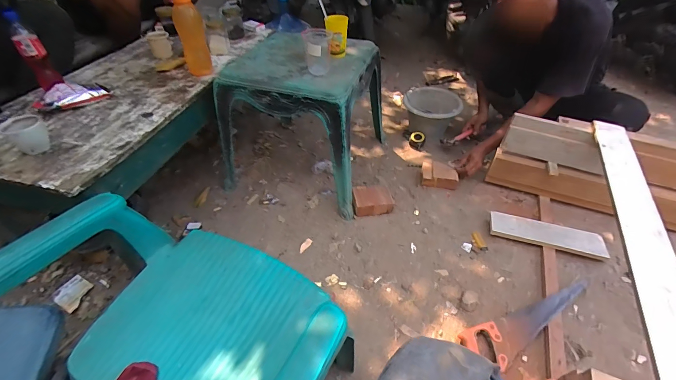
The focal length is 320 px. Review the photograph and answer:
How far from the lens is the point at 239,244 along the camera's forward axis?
0.718m

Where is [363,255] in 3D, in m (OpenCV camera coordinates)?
(0.080, 0.206, 1.001)

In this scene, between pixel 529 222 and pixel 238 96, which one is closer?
pixel 238 96

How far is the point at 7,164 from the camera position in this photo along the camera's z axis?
66.0 centimetres

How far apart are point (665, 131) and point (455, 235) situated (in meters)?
1.192

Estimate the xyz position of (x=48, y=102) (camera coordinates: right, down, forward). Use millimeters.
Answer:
(-707, -215, 780)

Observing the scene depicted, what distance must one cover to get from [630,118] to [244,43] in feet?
4.183

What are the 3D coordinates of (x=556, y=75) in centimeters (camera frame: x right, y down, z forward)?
(70.6, -36.9, 103.4)

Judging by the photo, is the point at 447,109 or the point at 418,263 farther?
the point at 447,109

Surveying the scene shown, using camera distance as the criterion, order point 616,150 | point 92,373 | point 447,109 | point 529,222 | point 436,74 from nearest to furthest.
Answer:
point 92,373 < point 616,150 < point 529,222 < point 447,109 < point 436,74

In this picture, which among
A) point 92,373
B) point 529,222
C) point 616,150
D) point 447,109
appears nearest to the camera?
point 92,373

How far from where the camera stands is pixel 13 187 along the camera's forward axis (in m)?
0.727

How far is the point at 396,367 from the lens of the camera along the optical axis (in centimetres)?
43.2

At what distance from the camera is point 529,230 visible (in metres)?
0.990

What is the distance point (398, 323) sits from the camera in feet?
2.799

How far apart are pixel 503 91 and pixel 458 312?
84.6 cm

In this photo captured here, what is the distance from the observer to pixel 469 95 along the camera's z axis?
1.617 m

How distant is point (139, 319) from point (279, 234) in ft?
1.562

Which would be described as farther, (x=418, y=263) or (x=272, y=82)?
(x=418, y=263)

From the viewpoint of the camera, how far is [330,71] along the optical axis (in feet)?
3.001

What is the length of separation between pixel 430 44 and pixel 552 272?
1.611m

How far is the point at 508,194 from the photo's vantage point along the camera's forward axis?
3.831ft

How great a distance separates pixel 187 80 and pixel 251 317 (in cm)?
71.8
